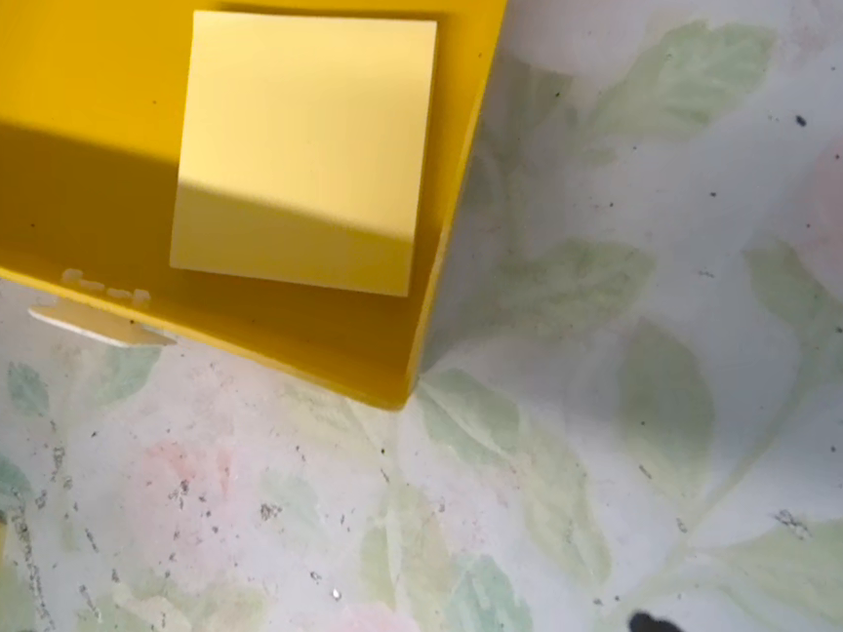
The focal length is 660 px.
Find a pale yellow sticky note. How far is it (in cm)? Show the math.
Position in the image: (305, 93)
Edge pixels: (184, 134), (422, 159)
Span in the image = √((422 - 184)² + (159 - 134)²) = 239 px
Real span ≈ 7.6 cm
Distance = focal length · real span / span in the image = 660 · 7.6 / 239 = 21.0 cm
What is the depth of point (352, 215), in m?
0.201
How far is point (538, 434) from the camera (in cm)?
19.8
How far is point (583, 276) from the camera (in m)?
0.199
